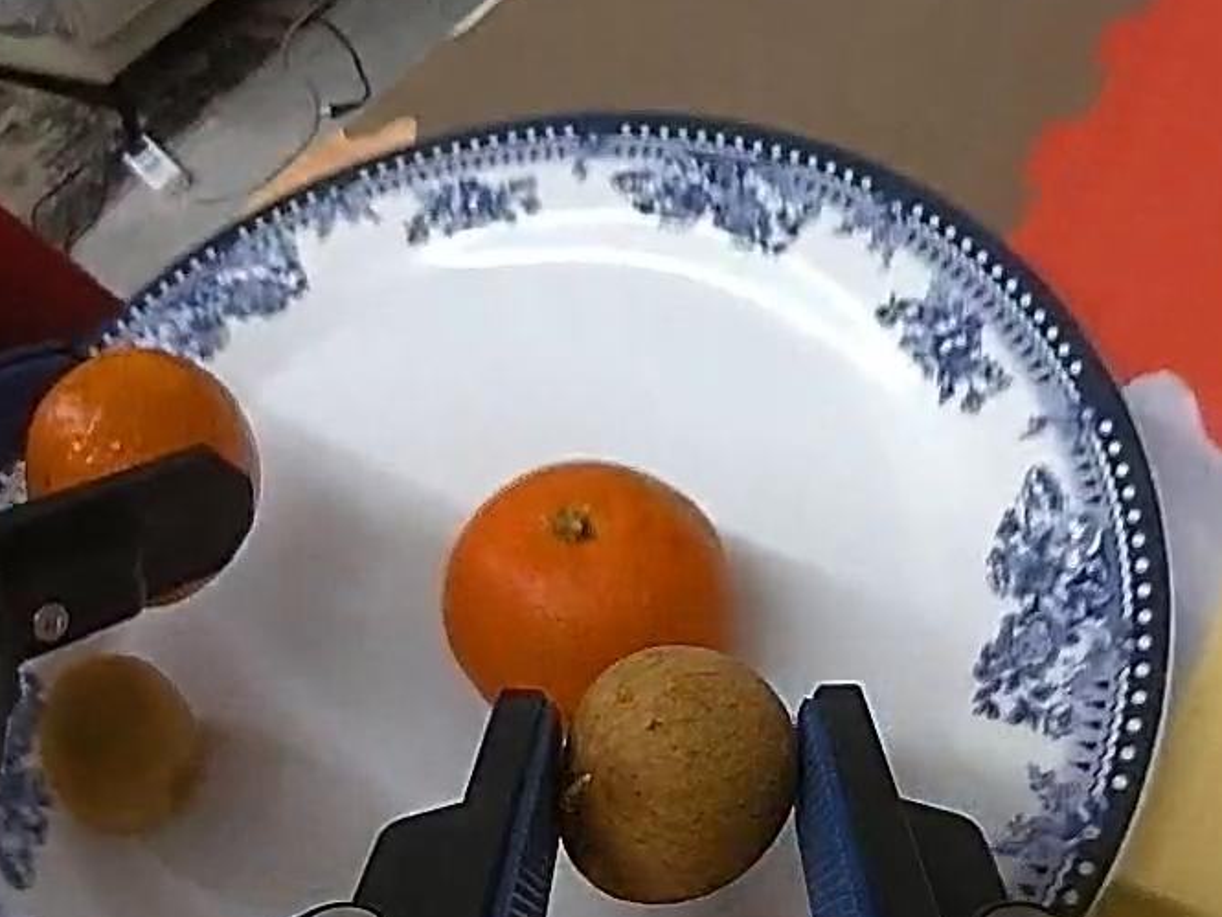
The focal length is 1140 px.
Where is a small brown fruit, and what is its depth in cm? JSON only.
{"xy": [675, 789], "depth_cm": 10.6}
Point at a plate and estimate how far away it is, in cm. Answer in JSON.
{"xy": [919, 465], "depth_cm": 18.3}
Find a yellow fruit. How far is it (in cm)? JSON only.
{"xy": [124, 747], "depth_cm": 15.3}
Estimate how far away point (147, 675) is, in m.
0.16
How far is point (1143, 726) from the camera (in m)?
0.14
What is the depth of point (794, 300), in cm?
21.0
